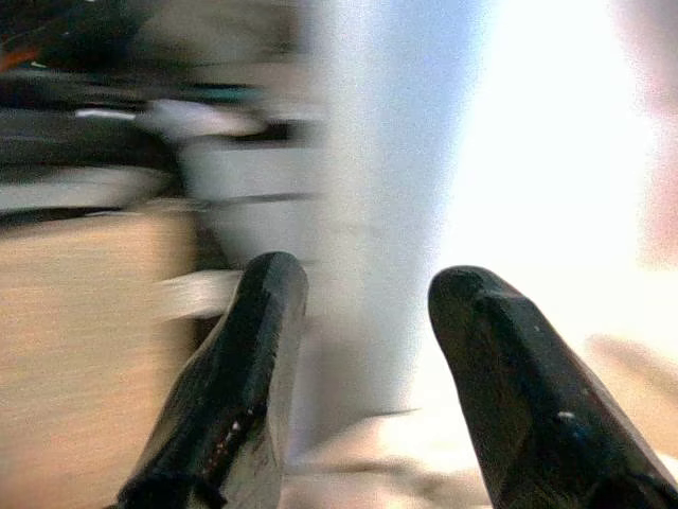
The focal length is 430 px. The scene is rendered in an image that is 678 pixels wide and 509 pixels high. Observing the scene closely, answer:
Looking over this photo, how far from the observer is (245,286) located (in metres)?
0.08

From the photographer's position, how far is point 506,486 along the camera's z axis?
0.221 ft

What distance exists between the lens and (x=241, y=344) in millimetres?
64

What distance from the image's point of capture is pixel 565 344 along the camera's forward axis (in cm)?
6.8

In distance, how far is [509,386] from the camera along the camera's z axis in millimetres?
65

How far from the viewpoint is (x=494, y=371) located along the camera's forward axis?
0.07m

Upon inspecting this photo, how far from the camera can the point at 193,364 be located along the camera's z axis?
62 mm

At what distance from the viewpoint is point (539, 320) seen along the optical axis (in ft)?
0.23

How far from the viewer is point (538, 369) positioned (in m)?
0.06
